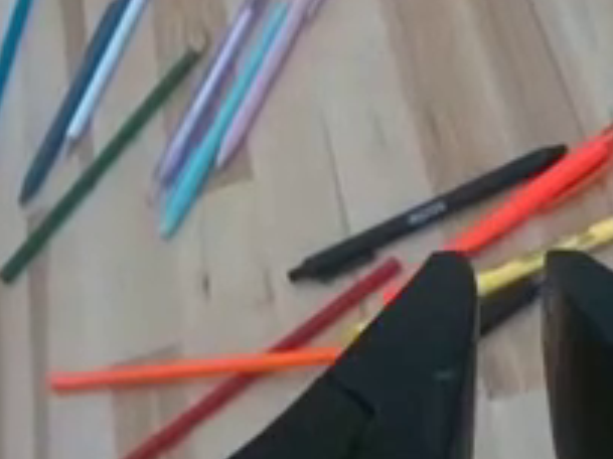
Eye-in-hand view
estimated depth of point column 231, row 415: 46.7 centimeters
sensor-to-point column 306, row 345 distance: 46.5 centimeters
point column 397, row 409 z-depth: 7.0 centimeters
point column 539, row 1 distance to camera: 48.7 centimeters
point column 330, row 318 camera range: 46.4 centimeters
point-to-point distance point column 249, row 261–point column 330, row 318: 5.6 centimeters
